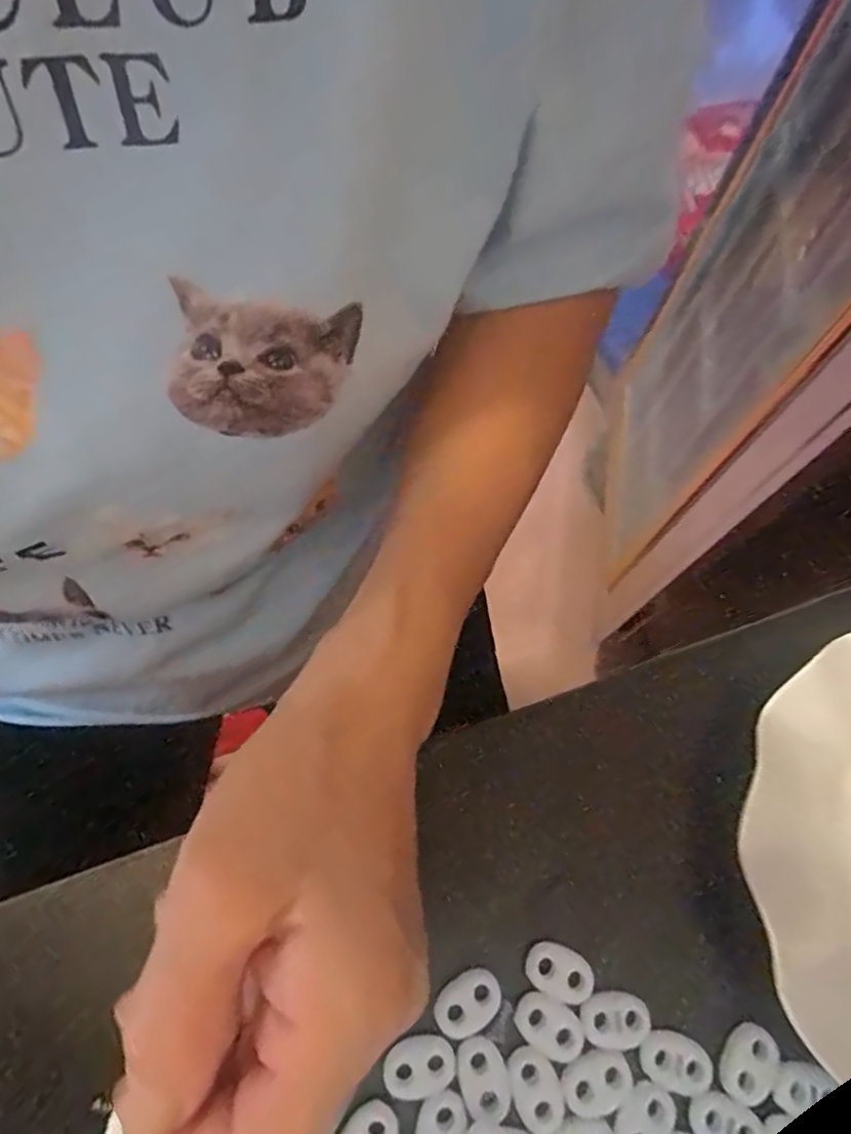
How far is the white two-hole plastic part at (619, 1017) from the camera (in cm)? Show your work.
Opposite edges: (580, 1021), (651, 1021)
Real size ≈ 2.3 cm
Size in pixels = 651 - 580 = 71 px
Focal length ≈ 610 px
Distance = focal length · real size / size in pixels = 610 · 2.3 / 71 = 19.8 cm
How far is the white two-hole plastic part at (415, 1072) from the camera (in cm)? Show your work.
Opposite edges: (382, 1067), (455, 1067)
Real size ≈ 2.3 cm
Size in pixels = 455 - 382 = 73 px
Distance = focal length · real size / size in pixels = 610 · 2.3 / 73 = 19.2 cm
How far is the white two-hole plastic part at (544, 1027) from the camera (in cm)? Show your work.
Opposite edges: (518, 1002), (581, 1050)
Real size ≈ 2.6 cm
Size in pixels = √((581 - 518)² + (1050 - 1002)²) = 79 px
Distance = focal length · real size / size in pixels = 610 · 2.6 / 79 = 20.1 cm
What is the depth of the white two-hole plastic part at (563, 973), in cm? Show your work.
Opposite edges: (526, 956), (593, 990)
Real size ≈ 2.5 cm
Size in pixels = √((593 - 526)² + (990 - 956)²) = 75 px
Distance = focal length · real size / size in pixels = 610 · 2.5 / 75 = 20.3 cm
